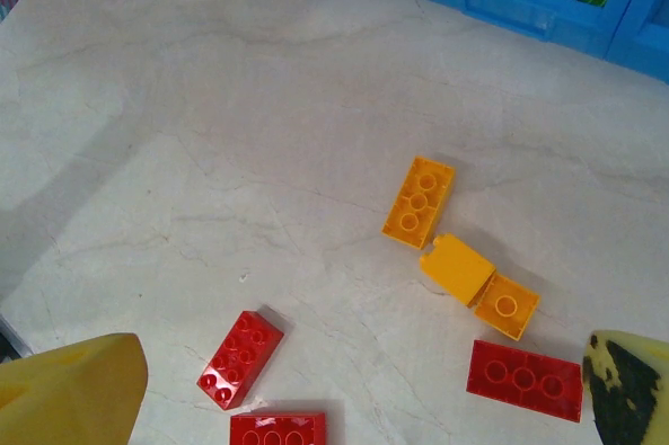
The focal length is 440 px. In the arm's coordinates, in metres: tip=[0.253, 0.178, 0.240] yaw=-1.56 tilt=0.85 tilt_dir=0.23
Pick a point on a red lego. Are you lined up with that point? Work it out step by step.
Red lego: at (539, 383)
Spot straight below the gripper: (444, 356)
Offset right in the image ≈ 0.057 m
Offset up in the image ≈ -0.017 m
Image right, in the arm's axes = (cos(yaw), sin(yaw)) = (cos(-1.56), sin(-1.56)) = (0.011, -1.000)
Image up, in the arm's axes = (-sin(yaw), cos(yaw)) = (1.000, 0.011)
Move = offset right × image right + offset up × image up = 0.057 × (0.011, -1.000) + (-0.017) × (1.000, 0.011) = (-0.016, -0.057) m
Target = tip + move = (0.253, 0.178) + (-0.016, -0.057) = (0.237, 0.121) m
Length of the move = √((-0.016)² + (-0.057)²) = 0.059 m
Lined up (within 0.02 m)? 0.059 ≥ 0.02, so no
